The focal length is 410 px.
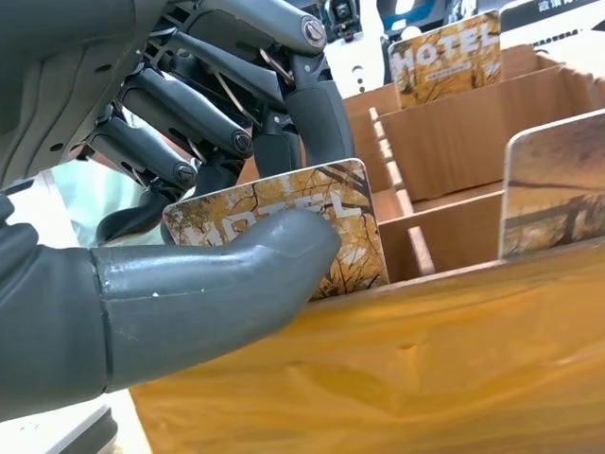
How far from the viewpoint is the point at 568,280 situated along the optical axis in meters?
0.109

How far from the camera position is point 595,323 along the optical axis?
111 mm

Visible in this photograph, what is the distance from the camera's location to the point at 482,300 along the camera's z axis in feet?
0.374

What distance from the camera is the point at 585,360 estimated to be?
0.376ft

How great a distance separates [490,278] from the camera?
112mm

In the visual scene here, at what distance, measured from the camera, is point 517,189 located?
99mm

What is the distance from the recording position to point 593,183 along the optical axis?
3.85 inches

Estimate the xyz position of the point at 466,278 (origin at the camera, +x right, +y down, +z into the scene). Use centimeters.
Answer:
(4.5, 1.4, 11.3)

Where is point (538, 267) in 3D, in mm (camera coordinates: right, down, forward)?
(63, 11, 110)

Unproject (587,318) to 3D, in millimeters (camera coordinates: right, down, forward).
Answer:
(78, 25, 111)

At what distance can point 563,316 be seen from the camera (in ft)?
0.368

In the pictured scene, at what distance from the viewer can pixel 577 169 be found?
0.095 meters
